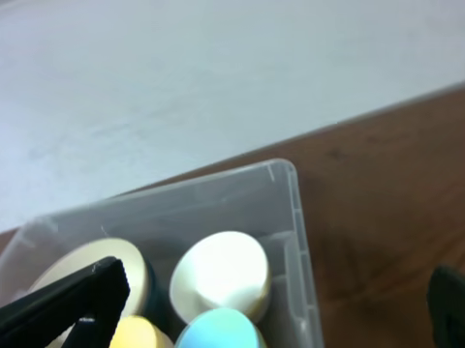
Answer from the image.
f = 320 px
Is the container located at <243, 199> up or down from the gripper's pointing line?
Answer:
down
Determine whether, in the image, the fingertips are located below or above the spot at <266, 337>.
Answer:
above
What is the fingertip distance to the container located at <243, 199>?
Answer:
33.3 centimetres
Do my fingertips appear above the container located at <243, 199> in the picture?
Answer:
no
